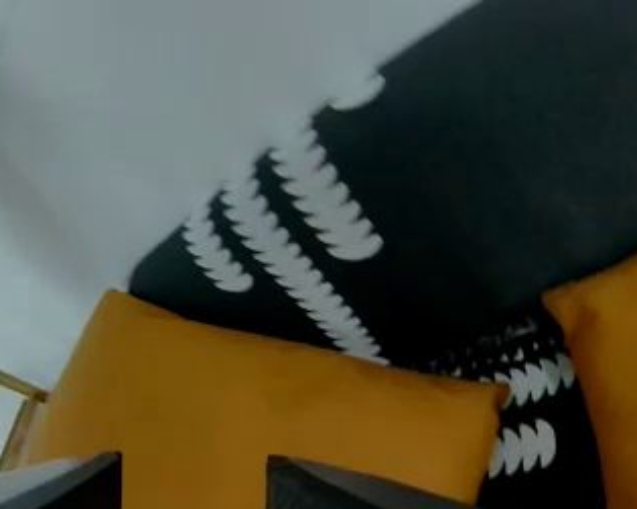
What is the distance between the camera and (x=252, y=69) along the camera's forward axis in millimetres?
247

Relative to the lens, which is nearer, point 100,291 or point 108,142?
point 108,142

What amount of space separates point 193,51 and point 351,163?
0.518 ft

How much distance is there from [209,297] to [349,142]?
22.3 centimetres

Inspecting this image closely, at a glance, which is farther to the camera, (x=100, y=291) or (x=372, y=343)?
(x=100, y=291)

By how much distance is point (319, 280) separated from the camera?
0.314m

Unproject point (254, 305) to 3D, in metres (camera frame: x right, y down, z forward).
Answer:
(-0.070, 0.056, 0.342)

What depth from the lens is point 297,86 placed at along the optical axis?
0.261 m

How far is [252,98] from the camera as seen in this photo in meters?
0.264

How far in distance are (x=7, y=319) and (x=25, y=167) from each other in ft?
1.766

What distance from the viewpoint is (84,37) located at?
7.74 inches

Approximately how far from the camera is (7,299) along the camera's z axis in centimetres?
43.1

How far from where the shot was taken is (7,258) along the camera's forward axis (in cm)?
35.8

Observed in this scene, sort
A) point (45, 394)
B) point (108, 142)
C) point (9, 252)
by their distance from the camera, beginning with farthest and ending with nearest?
point (45, 394) > point (9, 252) > point (108, 142)

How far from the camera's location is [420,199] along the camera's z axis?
26.2cm

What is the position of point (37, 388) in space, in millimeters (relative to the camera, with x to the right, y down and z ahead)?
(-598, 285, 434)

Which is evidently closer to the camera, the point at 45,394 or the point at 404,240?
the point at 404,240

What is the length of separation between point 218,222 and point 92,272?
0.274 m

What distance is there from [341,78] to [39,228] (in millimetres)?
437

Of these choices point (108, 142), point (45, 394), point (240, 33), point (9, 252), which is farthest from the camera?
point (45, 394)

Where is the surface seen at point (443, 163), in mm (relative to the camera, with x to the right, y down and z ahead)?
(96, -69, 247)

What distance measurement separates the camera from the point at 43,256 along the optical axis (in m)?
0.366

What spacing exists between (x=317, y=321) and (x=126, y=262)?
28.7 cm
